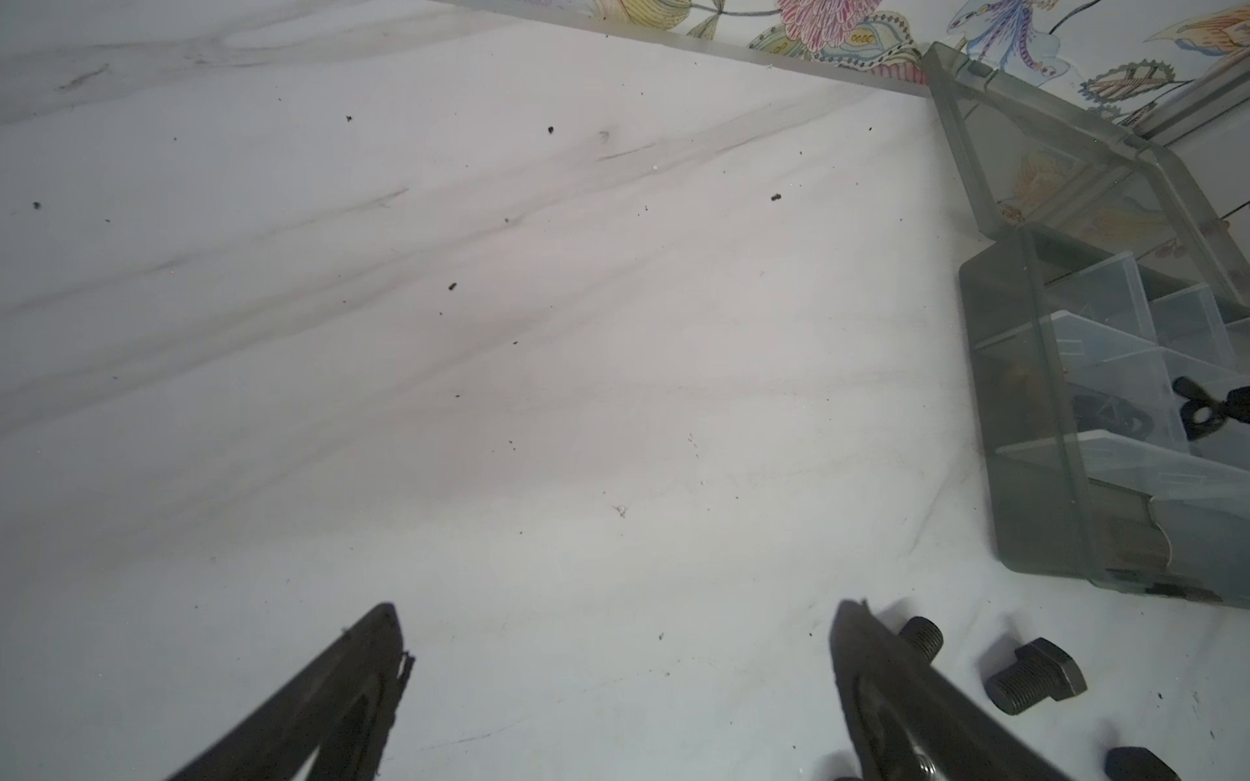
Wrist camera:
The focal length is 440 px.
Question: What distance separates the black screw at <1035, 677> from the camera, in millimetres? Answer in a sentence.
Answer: The z-distance from the camera to the black screw at <1035, 677> is 215 millimetres.

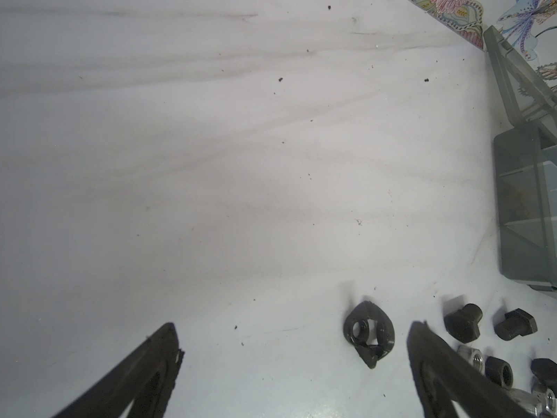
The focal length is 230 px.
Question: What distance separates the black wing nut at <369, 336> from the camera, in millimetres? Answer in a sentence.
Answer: The z-distance from the camera to the black wing nut at <369, 336> is 178 millimetres.

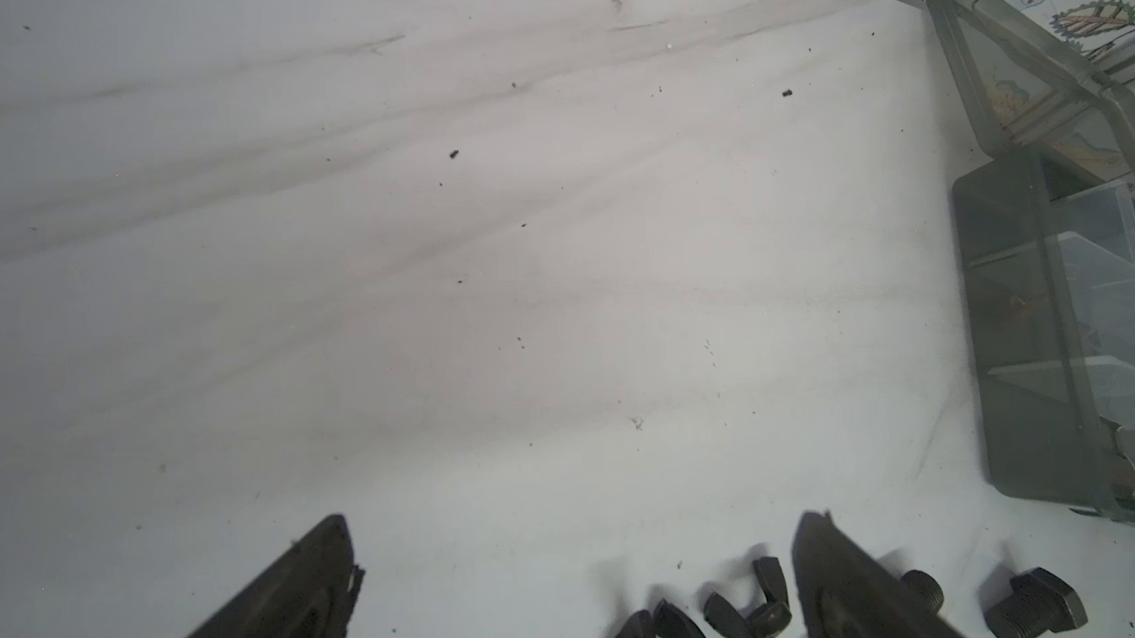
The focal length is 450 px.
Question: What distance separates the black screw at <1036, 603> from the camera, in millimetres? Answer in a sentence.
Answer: The z-distance from the camera to the black screw at <1036, 603> is 216 millimetres.

